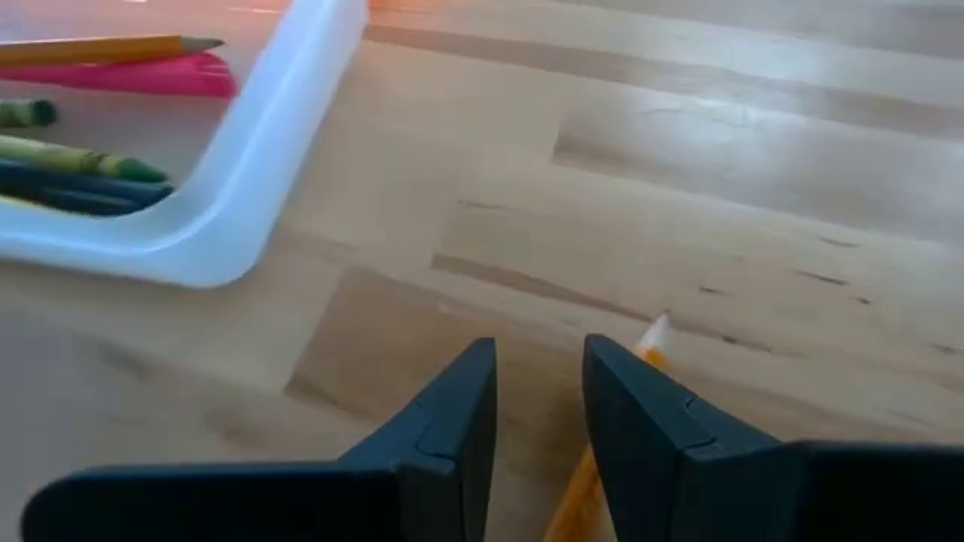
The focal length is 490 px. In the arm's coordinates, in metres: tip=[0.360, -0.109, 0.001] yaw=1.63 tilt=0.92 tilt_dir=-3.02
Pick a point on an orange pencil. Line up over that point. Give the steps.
Orange pencil: pixel (649, 339)
Going straight down, the gripper lands at: (535, 369)
Gap right in the picture: about 0.028 m
Gap up in the picture: about 0.007 m
Picture right, in the arm's axes = (cos(yaw), sin(yaw)) = (cos(1.63), sin(1.63)) = (-0.059, 0.998)
Picture up, in the arm's axes = (-sin(yaw), cos(yaw)) = (-0.998, -0.059)
Move = gap right * picture right + gap up * picture up = 0.028 * (-0.059, 0.998) + 0.007 * (-0.998, -0.059) = (-0.009, 0.028) m
New position = tip + move = (0.360, -0.109) + (-0.009, 0.028) = (0.351, -0.081) m
Distance to move = sqrt((-0.009)^2 + 0.028^2) = 0.029 m
Already lined up (within 0.02 m)? 0.029 >= 0.02, so no
